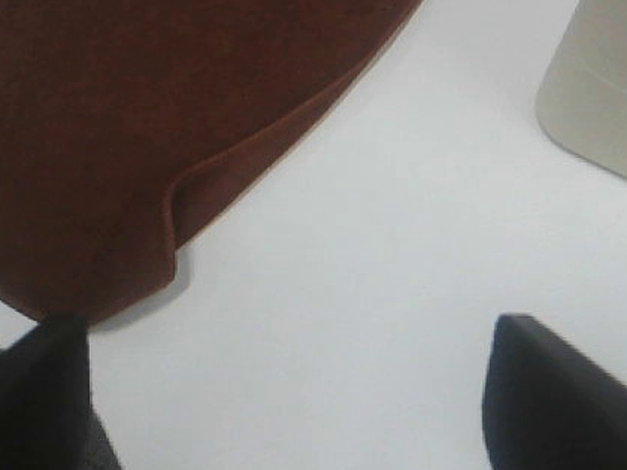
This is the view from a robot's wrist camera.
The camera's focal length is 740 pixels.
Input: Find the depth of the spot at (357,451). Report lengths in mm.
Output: 355 mm from the camera.
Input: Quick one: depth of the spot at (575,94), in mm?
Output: Estimated at 416 mm.
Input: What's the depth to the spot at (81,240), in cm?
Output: The camera is 38.5 cm from the spot at (81,240).
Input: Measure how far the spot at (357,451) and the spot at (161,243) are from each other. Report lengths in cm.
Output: approx 13.5 cm
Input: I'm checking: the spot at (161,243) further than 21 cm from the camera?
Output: Yes.
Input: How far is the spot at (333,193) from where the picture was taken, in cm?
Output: 41.8 cm, roughly.
